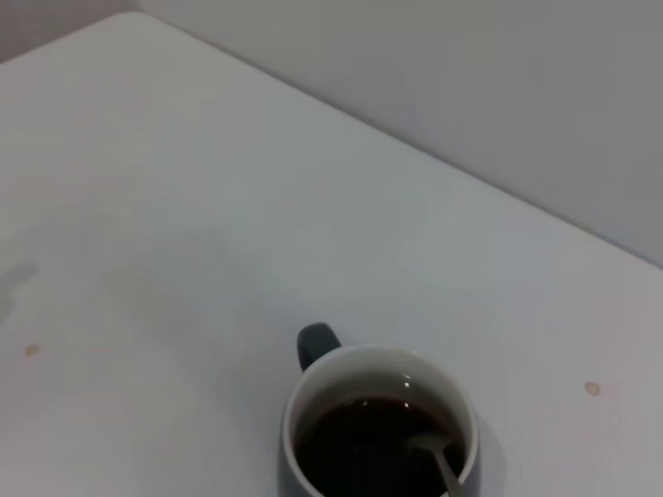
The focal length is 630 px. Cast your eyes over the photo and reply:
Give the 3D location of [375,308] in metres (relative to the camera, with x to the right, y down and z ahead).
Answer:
(0.024, 0.037, 0.401)

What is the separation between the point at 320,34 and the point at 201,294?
0.24 meters

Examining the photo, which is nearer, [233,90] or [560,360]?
[560,360]

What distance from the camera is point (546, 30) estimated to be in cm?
36.9

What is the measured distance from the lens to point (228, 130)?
53.2 cm

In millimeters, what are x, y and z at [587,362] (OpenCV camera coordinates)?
(147, 67, 373)

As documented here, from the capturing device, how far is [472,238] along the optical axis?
44.1cm

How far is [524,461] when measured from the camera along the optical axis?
0.33m

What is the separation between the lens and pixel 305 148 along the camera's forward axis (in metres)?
0.52

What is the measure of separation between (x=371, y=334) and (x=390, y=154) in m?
0.18

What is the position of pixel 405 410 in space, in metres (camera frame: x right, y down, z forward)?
(0.033, 0.078, 0.306)

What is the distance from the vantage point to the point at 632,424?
347 millimetres

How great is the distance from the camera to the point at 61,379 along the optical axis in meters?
0.37

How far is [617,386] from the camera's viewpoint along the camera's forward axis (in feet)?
1.19

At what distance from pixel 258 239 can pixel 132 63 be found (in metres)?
0.28

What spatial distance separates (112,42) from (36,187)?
8.60 inches

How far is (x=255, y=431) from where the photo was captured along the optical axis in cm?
34.5

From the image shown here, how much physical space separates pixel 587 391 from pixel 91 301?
30.9 cm

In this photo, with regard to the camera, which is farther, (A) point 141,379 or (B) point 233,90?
(B) point 233,90

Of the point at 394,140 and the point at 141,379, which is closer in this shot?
the point at 141,379

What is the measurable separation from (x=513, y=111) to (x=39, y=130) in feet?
1.27
